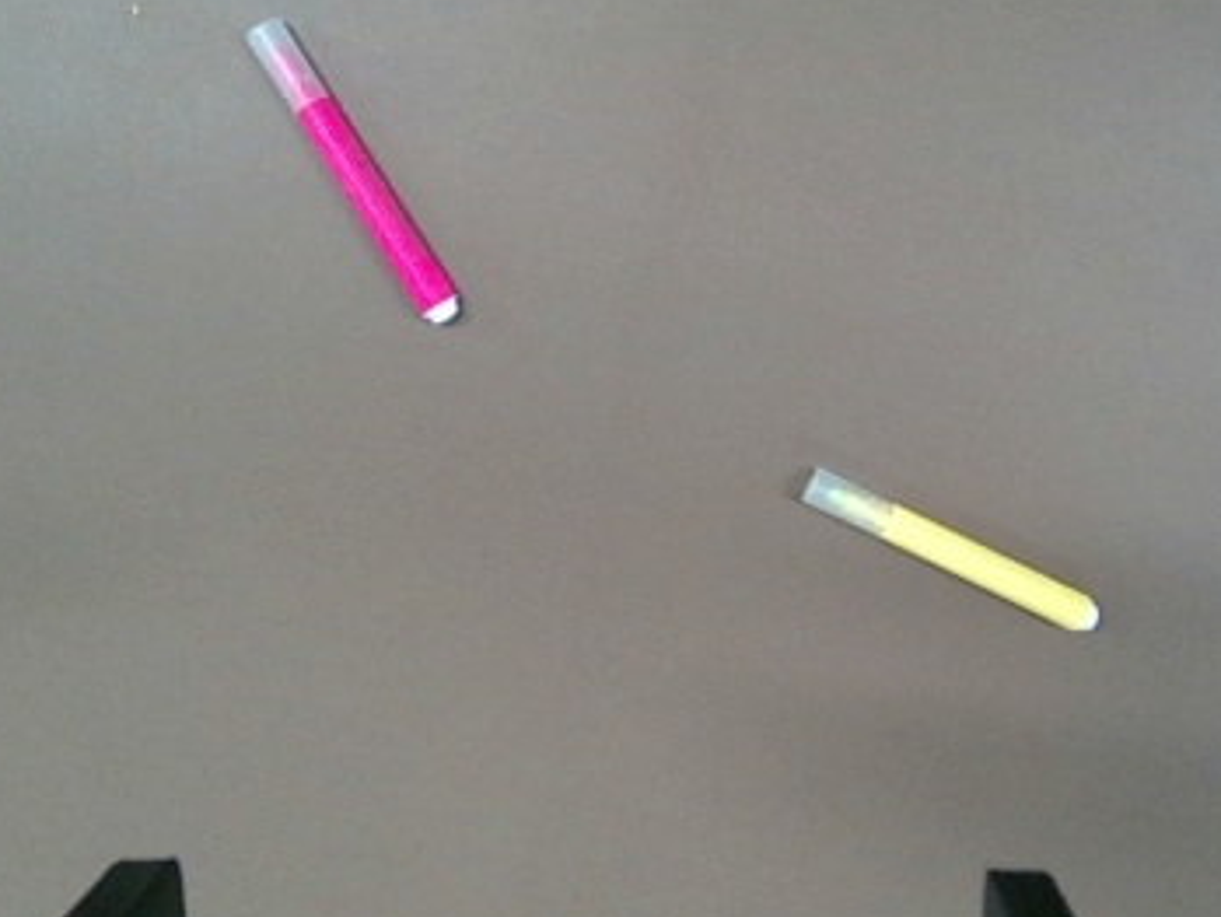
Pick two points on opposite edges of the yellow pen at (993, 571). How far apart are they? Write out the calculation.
True size ≈ 13.4 cm
Endpoints: (808, 482), (1095, 621)
Size in the image = √((1095 - 808)² + (621 - 482)²) = 319 px
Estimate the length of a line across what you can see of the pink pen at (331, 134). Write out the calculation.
True size ≈ 13.5 cm
Endpoints: (262, 26), (449, 318)
Size in the image = √((449 - 262)² + (318 - 26)²) = 347 px
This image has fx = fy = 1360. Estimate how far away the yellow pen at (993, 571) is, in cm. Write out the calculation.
Distance = focal length × true size / size in the image = 1360 × 13.4 / 319 = 57.1 cm
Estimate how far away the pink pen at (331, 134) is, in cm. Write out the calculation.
Distance = focal length × true size / size in the image = 1360 × 13.5 / 347 = 52.9 cm
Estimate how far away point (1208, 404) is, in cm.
55.8
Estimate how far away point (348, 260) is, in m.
0.55
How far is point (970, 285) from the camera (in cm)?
55.0
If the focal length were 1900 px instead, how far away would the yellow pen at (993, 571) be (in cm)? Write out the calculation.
Distance = focal length × true size / size in the image = 1900 × 13.4 / 319 = 79.8 cm
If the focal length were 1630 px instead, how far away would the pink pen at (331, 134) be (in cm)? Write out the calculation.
Distance = focal length × true size / size in the image = 1630 × 13.5 / 347 = 63.4 cm
